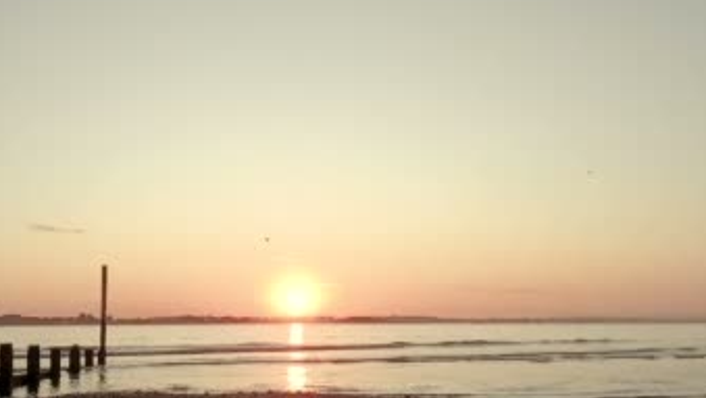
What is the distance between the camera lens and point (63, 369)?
162 ft

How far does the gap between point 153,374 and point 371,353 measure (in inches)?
1222

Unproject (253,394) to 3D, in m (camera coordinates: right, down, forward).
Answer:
(-2.99, 5.88, 28.36)

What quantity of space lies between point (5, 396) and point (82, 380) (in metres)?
13.5

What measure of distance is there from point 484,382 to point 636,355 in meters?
33.6

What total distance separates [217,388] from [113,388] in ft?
13.2

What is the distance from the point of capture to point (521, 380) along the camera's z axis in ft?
138

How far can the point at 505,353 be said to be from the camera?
7565 cm

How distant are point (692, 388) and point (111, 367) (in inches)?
1209

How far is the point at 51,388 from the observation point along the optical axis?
35.4 meters

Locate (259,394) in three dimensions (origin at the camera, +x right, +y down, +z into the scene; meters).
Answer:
(-2.81, 5.89, 28.42)

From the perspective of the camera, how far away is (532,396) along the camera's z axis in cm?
3262

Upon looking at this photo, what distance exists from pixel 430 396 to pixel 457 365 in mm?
25186

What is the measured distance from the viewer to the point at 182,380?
41.6 metres

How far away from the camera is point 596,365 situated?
184 feet

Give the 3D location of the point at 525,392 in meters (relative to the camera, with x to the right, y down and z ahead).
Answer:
(6.09, 6.91, 34.65)

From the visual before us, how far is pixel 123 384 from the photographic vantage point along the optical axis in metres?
38.7

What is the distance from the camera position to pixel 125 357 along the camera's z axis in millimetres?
66364
